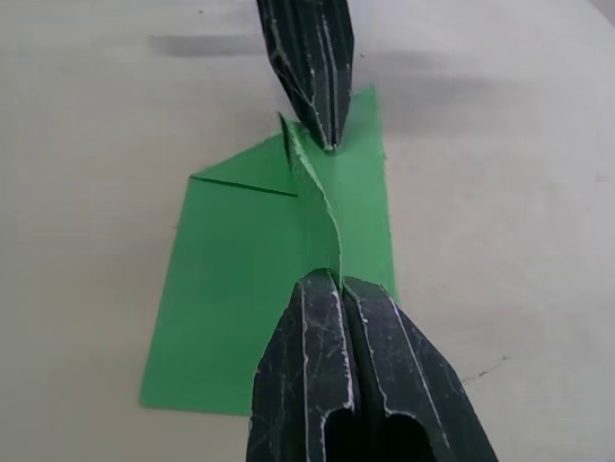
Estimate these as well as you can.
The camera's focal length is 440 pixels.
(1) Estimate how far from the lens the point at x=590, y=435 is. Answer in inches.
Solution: around 5.1 in
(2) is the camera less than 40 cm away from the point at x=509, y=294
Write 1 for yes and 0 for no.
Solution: 1
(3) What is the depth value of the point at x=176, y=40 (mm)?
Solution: around 197 mm
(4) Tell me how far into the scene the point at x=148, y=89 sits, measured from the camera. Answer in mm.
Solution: around 178 mm
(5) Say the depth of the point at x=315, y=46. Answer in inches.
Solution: around 6.3 in
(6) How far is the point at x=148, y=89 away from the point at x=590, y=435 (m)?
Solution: around 0.196 m
